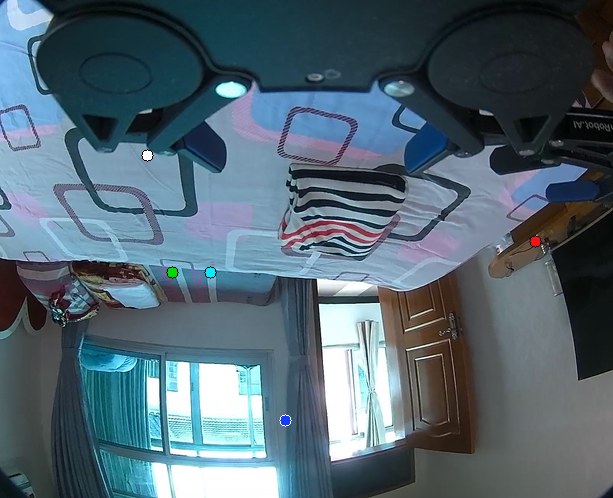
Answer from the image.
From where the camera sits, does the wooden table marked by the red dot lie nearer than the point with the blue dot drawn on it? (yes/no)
Yes
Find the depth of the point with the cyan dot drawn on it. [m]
1.62
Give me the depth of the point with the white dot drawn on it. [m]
0.42
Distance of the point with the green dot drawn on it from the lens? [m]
1.58
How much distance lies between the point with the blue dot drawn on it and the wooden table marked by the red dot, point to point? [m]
2.11
